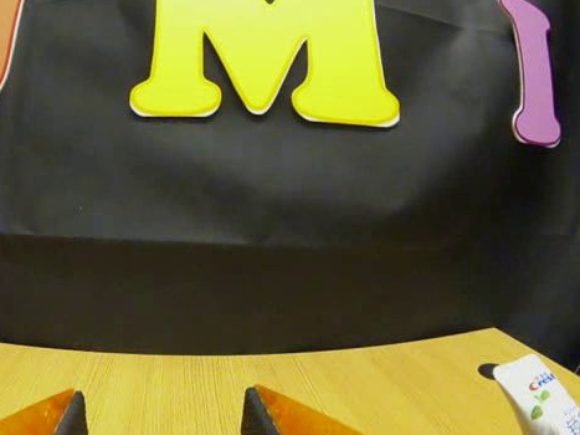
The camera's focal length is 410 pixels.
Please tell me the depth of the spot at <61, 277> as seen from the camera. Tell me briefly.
The spot at <61, 277> sits about 0.412m away.
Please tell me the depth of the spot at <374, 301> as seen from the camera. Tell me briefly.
The spot at <374, 301> sits about 0.537m away.
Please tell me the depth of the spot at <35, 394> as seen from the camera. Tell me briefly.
The spot at <35, 394> sits about 0.302m away.
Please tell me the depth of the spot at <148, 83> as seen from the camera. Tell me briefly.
The spot at <148, 83> sits about 0.429m away.
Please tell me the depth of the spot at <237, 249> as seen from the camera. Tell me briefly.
The spot at <237, 249> sits about 0.466m away.
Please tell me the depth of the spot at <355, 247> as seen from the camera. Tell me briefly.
The spot at <355, 247> sits about 0.508m away.
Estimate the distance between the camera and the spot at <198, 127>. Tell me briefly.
It's 0.448m away.
